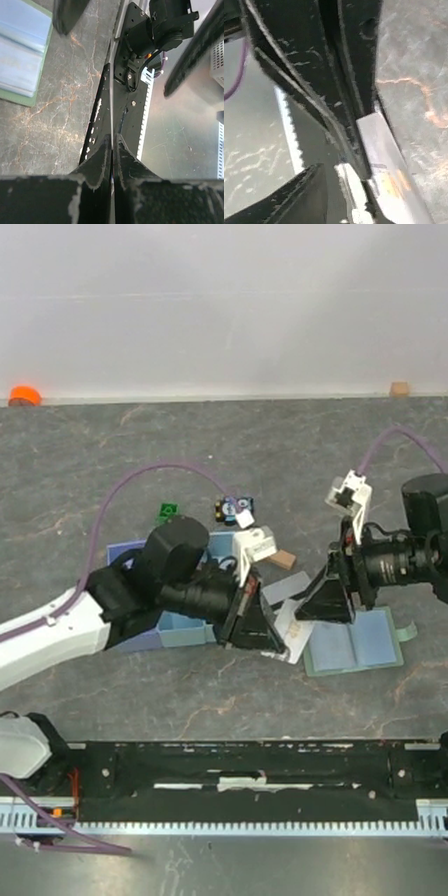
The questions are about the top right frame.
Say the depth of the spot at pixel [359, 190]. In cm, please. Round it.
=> 44 cm.
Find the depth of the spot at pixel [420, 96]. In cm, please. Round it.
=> 41 cm.
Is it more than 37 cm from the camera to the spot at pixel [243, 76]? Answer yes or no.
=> Yes.
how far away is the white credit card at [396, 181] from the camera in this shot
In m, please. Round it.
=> 0.18 m.
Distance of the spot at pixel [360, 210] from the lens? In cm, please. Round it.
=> 43 cm.
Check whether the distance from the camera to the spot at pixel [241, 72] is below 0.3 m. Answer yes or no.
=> No.
